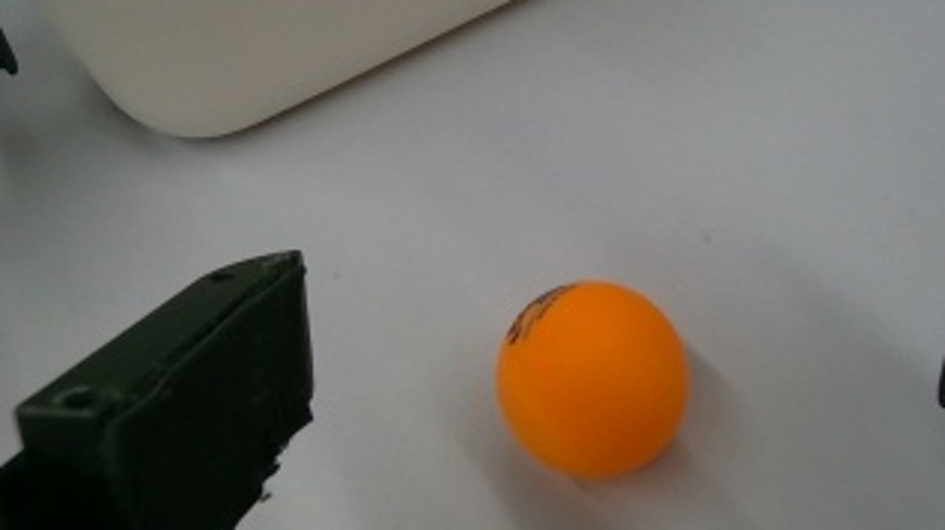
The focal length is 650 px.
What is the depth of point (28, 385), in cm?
17.0
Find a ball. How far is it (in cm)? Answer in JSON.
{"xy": [594, 376], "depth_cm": 12.1}
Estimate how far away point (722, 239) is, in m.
0.181
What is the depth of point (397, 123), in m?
0.223
